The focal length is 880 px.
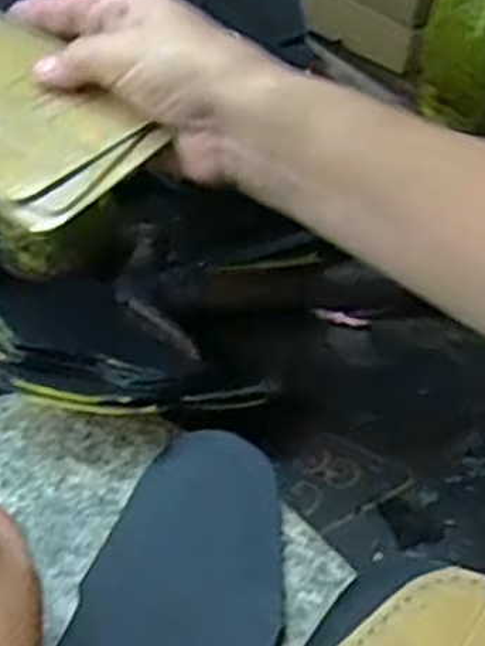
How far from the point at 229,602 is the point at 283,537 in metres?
0.040

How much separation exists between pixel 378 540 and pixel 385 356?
4.88 inches

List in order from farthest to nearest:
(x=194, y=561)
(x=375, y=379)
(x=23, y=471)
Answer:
(x=375, y=379), (x=23, y=471), (x=194, y=561)

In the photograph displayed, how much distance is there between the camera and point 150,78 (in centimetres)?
36.8

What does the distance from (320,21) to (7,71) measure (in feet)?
3.605

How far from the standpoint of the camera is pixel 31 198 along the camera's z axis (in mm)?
353

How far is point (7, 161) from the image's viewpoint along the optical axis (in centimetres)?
36.5

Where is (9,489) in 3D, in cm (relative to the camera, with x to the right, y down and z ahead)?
(-10.4, 7.4, 38.3)

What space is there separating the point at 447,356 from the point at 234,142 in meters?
0.189

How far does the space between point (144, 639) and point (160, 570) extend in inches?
1.21

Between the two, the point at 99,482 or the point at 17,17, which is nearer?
the point at 99,482

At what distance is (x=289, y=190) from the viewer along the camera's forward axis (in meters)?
0.372

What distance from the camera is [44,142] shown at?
376mm

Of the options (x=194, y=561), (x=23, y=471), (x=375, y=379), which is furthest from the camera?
(x=375, y=379)

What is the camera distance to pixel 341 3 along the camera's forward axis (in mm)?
1357

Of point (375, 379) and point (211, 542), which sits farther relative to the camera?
point (375, 379)

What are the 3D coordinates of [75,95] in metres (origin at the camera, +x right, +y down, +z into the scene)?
(-0.076, -0.103, 0.396)

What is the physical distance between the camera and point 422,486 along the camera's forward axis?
1.367 feet

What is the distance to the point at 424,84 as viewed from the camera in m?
1.228

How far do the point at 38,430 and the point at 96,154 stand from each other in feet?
0.444

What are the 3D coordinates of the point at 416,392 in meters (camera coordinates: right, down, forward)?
(0.092, 0.037, 0.469)

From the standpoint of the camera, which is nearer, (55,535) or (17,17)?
(55,535)

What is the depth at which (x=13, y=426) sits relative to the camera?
0.415 meters
